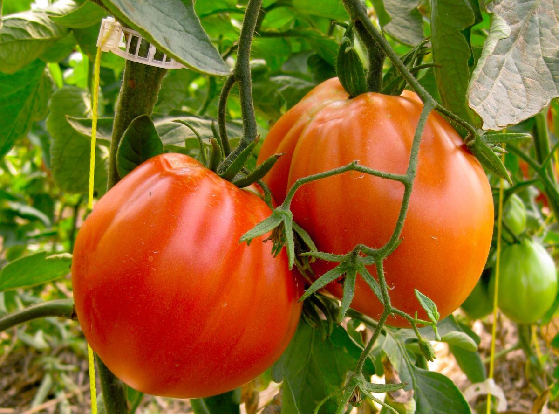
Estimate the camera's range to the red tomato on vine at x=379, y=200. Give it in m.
0.271 m.

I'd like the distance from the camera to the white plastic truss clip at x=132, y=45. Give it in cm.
31.4 cm.

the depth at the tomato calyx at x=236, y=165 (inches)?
11.3 in.

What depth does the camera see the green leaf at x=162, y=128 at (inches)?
14.3 in.

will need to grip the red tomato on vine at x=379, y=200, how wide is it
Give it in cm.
8.7 cm.

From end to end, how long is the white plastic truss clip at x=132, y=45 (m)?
0.035 m.

